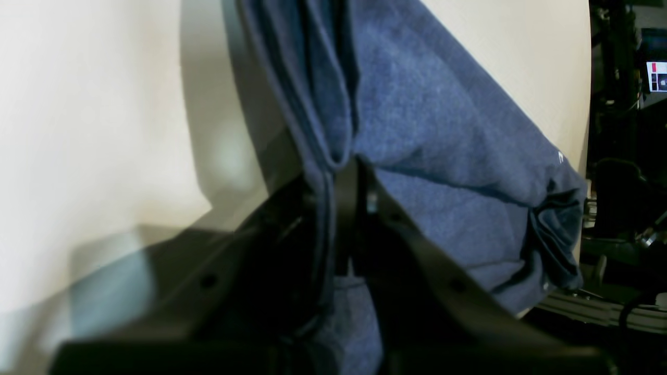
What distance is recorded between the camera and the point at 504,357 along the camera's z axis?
0.04m
